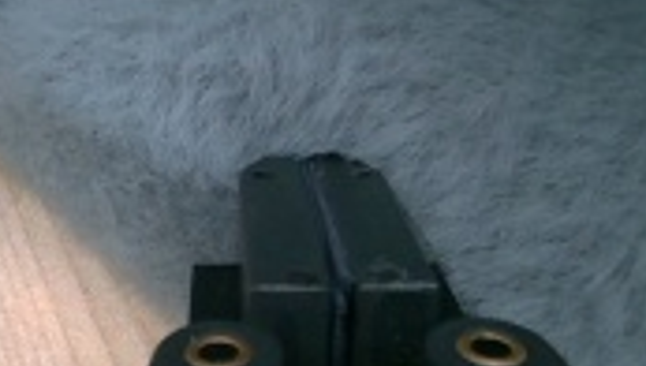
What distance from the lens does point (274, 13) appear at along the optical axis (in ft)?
0.362

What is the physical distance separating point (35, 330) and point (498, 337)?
0.081 m

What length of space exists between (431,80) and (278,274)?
3.7 cm

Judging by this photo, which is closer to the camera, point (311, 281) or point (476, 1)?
point (311, 281)

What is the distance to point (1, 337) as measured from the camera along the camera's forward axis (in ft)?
0.408

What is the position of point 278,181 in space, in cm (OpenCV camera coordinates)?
(-0.5, 0.0, 9.5)

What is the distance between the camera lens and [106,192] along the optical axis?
108mm

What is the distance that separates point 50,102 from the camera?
106 mm

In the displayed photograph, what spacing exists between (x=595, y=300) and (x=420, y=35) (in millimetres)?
39

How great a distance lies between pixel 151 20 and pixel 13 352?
0.185 ft

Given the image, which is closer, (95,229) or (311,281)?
(311,281)

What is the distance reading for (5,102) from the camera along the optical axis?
112 millimetres

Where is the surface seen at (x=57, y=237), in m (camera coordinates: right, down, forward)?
(-0.042, 0.009, 0.124)

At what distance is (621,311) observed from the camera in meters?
0.092

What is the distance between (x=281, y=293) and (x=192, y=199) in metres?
0.031

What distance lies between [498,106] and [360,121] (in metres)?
0.017

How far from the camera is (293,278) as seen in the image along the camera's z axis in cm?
7.8

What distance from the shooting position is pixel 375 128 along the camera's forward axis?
0.331 feet

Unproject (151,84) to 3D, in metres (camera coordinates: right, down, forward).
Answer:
(-0.023, -0.013, 0.105)

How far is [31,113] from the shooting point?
0.109 meters
